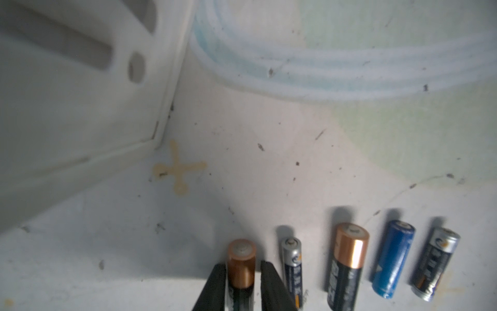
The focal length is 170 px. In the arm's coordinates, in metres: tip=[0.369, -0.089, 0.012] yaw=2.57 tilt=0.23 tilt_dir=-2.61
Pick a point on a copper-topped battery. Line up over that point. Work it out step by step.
Copper-topped battery: pixel (241, 259)
Where the gripper would land: (244, 261)
Offset right in the image ≈ -0.003 m
Offset up in the image ≈ 0.012 m
Image right, in the arm's axes = (cos(yaw), sin(yaw)) = (cos(2.57), sin(2.57)) = (-0.841, 0.541)
Image up, in the arm's axes = (-sin(yaw), cos(yaw)) = (-0.541, -0.841)
Move = offset right · image right + offset up · image up = -0.003 · (-0.841, 0.541) + 0.012 · (-0.541, -0.841) = (-0.004, -0.012) m
Goal = tip + move = (0.369, -0.089) + (-0.004, -0.012) = (0.365, -0.101) m
Distance to move = √((-0.004)² + (-0.012)²) = 0.013 m
Lined up to begin with (within 0.02 m)? 0.013 < 0.02, so yes
